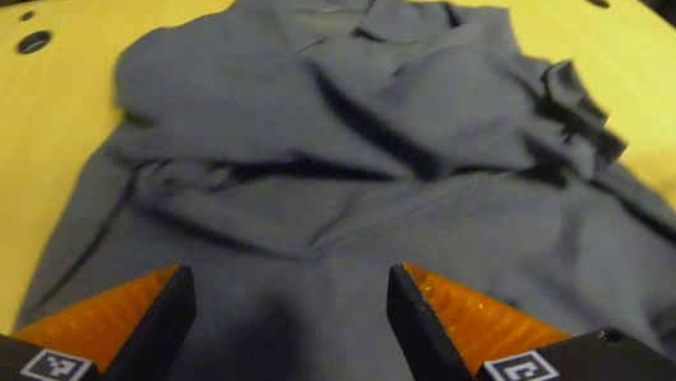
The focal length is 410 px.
[INFO] depth of the grey collared shirt at (359, 174): 0.281 metres.
[INFO] depth of pixel (516, 56): 0.320 metres.
[INFO] depth of pixel (277, 177): 0.278 metres.
[INFO] depth of pixel (403, 189): 0.274 metres.
[INFO] depth of pixel (592, 305): 0.227 metres.
[INFO] depth of pixel (84, 62): 0.359 metres.
